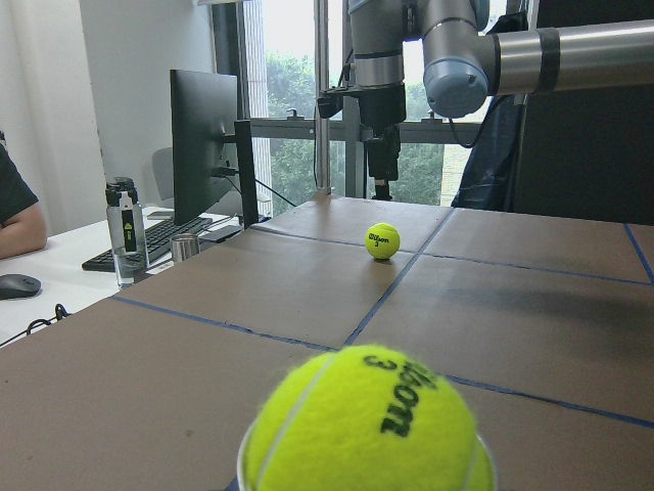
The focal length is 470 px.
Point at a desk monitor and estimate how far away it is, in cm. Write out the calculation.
Location: (202, 97)
Edge pixels: (203, 73), (206, 209)
Apparent size = √((206 - 203)² + (209 - 73)²) = 136 px
Physical size ≈ 31.1 cm
Depth = focal length × physical size / apparent size = 470 × 31.1 / 136 = 107.5 cm
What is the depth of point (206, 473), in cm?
41.3
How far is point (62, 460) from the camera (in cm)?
42.6
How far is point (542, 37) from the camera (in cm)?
60.9
